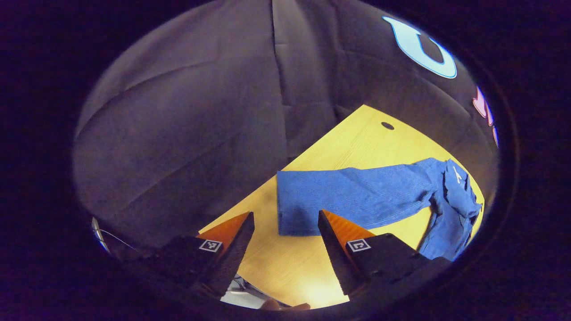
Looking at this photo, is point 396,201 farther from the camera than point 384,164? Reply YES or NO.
NO
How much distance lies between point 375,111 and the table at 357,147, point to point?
approx 31.2 cm
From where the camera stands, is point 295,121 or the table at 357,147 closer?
The table at 357,147, by the look of it.
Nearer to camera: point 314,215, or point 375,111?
Point 314,215 is the nearer one.
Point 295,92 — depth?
It's 50.5 cm away.
